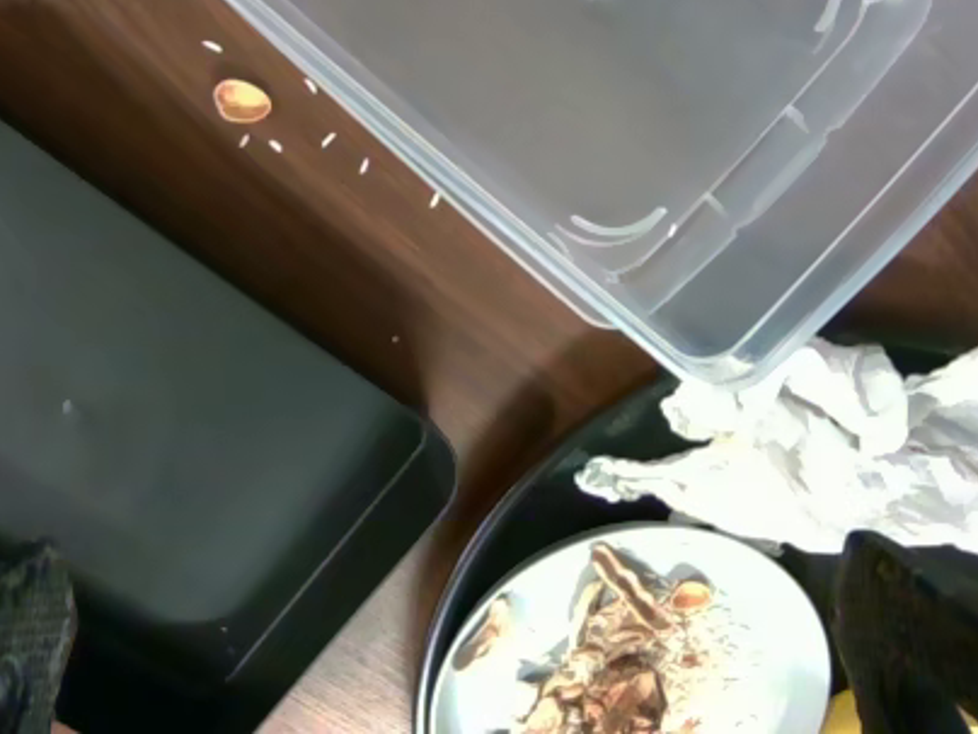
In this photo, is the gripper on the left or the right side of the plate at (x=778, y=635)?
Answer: left
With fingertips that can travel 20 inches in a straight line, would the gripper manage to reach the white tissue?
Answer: yes
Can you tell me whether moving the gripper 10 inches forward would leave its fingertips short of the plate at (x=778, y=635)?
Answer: no
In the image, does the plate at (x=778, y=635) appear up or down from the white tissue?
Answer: down
